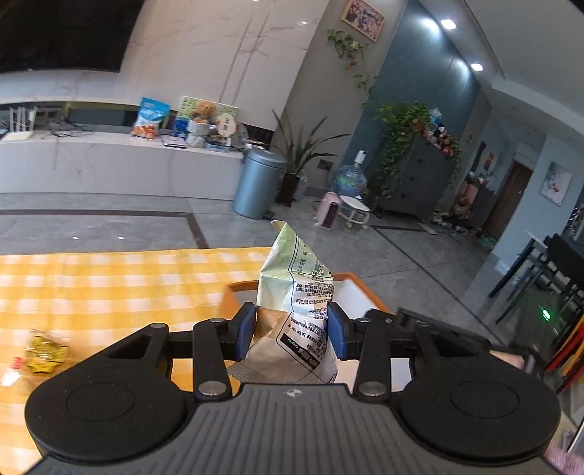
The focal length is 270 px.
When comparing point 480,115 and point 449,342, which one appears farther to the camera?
point 480,115

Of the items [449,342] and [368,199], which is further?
[368,199]

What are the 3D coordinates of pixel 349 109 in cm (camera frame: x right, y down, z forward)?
(47.6, -116.0, 211.4)

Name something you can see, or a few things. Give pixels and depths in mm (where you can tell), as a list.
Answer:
- yellow-and-white checked cloth [109, 285]: 346 mm
- orange-rimmed box [359, 288]: 404 mm
- small yellow snack packet [46, 351]
- pale green snack bag [296, 292]: 140 mm

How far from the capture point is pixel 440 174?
2.879 meters

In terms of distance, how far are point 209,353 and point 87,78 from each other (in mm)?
1797

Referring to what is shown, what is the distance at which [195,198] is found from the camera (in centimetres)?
161.7

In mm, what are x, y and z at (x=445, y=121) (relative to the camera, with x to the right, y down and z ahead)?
(1953, -1578, 2877)

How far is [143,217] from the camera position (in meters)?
1.240

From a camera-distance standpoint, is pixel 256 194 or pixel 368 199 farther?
pixel 368 199

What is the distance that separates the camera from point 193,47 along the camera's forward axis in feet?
4.129

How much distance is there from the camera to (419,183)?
8.953ft

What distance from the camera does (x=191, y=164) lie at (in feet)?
4.859

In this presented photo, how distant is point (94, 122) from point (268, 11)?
1.320m

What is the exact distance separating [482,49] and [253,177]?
327.7 cm

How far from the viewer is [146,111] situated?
132.4cm

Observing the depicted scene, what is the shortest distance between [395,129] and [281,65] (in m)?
1.285

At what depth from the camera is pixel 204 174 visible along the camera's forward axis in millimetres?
1559
